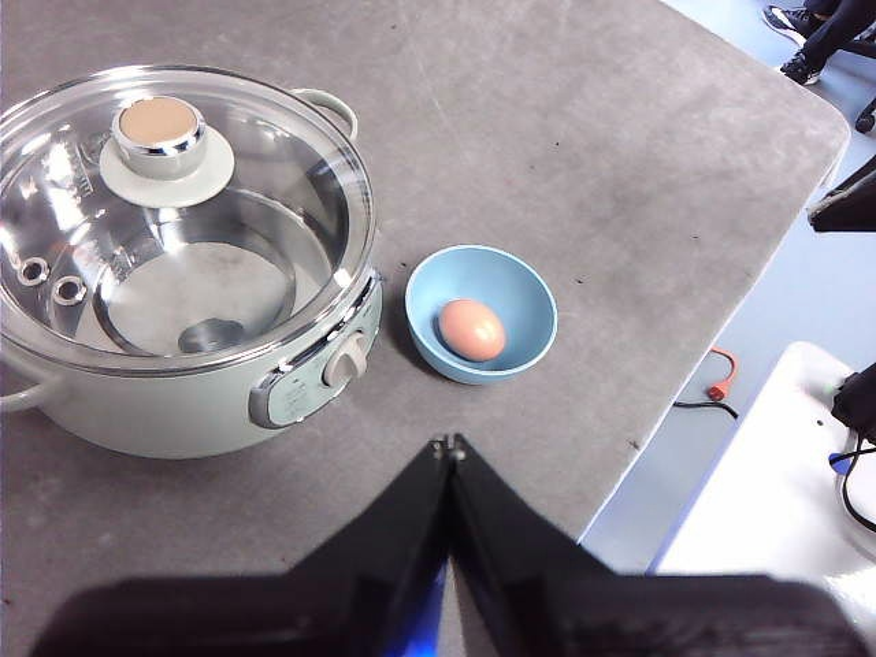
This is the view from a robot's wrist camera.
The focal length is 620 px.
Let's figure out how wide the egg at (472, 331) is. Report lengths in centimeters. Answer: About 5.8 centimeters across.
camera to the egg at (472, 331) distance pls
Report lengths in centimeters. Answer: It's about 48.7 centimeters away.
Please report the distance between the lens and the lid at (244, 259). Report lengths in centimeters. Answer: Roughly 48.7 centimeters.
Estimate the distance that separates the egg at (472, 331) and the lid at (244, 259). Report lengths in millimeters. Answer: It comes to 188 millimeters.
